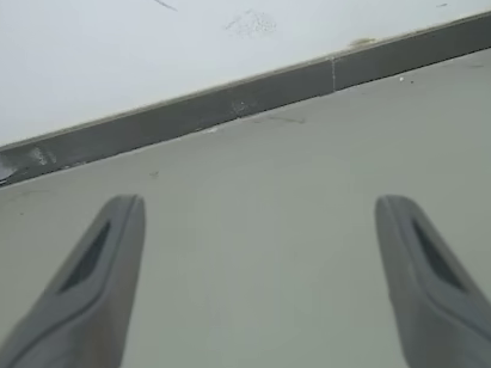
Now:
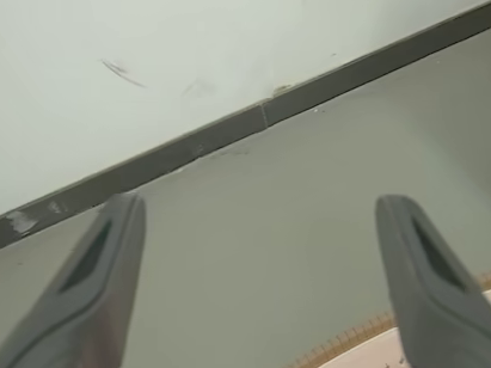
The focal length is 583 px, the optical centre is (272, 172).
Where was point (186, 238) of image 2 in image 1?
[202, 231]
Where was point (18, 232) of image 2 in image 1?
out of view
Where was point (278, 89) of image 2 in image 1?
[359, 40]
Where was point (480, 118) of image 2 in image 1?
out of view
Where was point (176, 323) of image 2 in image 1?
[167, 358]
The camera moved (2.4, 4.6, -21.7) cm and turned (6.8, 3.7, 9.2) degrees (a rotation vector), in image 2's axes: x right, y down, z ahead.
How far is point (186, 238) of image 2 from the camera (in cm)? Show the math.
Match in image 1: (202, 231)
Lens distortion: small
Corrected for the turn = (202, 231) rotated by (-6.8, -3.7, -9.2) degrees = (178, 317)
Shift in y = 317 − 238 = 79 px
Pixels from centre = 317 − 172 = 145 px
Depth = (focal length × move down − pixels from centre × move ahead) / shift = (583 × 4.6 − 145 × (-21.7)) / 79 = (2681.8 − (-3146.5)) / 79 = 5828.3 / 79 = 73.8 cm
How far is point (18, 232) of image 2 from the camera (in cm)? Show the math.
Match in image 1: out of view, so can't triangulate
Depth by eye ≈ 80.2 cm
